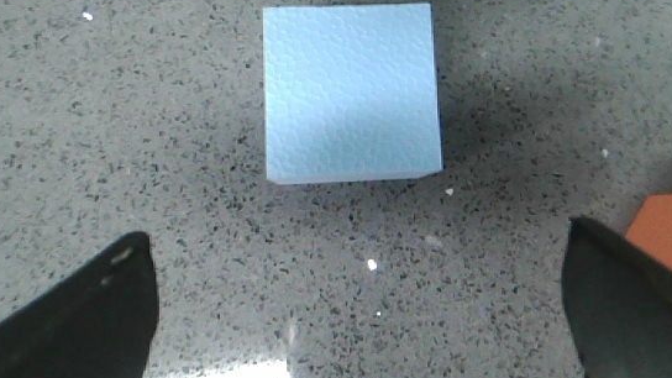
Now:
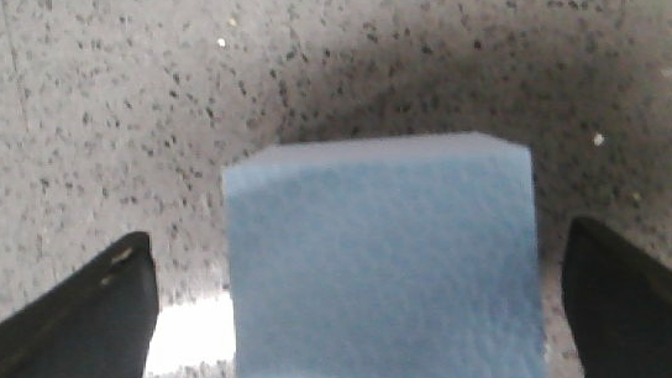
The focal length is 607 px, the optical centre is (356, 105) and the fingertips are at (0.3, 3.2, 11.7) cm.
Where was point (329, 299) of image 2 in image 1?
[318, 77]
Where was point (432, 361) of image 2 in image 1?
[375, 111]
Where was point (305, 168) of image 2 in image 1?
[307, 11]
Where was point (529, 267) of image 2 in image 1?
[429, 65]
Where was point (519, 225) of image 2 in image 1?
[423, 44]
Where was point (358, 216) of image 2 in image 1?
[336, 35]
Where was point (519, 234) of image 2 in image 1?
[423, 48]
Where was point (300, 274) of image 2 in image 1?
[303, 64]
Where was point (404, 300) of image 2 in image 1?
[360, 79]
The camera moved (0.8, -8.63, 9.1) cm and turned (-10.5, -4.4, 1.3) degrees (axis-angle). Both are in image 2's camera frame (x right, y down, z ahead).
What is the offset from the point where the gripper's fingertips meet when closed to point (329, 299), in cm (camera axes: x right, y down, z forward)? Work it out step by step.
In image 1: (318, 77)
Lens distortion: small
Without the rotation = (318, 77) rotated by (10.5, 4.4, -1.3) degrees = (362, -36)
Disparity in y = -36 - 299 = -335 px
Pixels from centre = -36 - 105 = -141 px
Depth = (focal length × move down - pixels from centre × move ahead) / disparity = (607 × (-8.63) - (-141) × 9.1) / (-335) = (-5238.41 - (-1283.1)) / (-335) = -3955.31 / (-335) = 11.8 cm
Right of the camera = (x - centre x) × depth / focal length = (329 - 356) × 11.8 / 607 = -0.5 cm
Down from the camera = (y - centre y) × depth / focal length = (299 - 105) × 11.8 / 607 = 3.8 cm
From the fingertips = (right, down, depth) - fingertips = (-0.5, 3.8, 11.8) - (0.3, 3.2, 11.7) = (-0.8, 0.6, 0.1) cm
Between the fingers? yes
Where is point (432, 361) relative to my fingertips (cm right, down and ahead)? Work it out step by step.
In image 1: (375, 111)
Lens distortion: small
Without the rotation = (375, 111) rotated by (10.5, 4.4, -1.3) degrees = (421, -3)
Disparity in y = -3 - 361 = -364 px
Pixels from centre = -3 - 105 = -108 px
Depth = (focal length × move down - pixels from centre × move ahead) / disparity = (607 × (-8.63) - (-108) × 9.1) / (-364) = (-5238.41 - (-982.8)) / (-364) = -4255.61 / (-364) = 11.7 cm
Right of the camera = (x - centre x) × depth / focal length = (432 - 356) × 11.7 / 607 = 1.5 cm
Down from the camera = (y - centre y) × depth / focal length = (361 - 105) × 11.7 / 607 = 4.9 cm
From the fingertips = (right, down, depth) - fingertips = (1.5, 4.9, 11.7) - (0.3, 3.2, 11.7) = (1.2, 1.7, 0.0) cm
Between the fingers? maybe
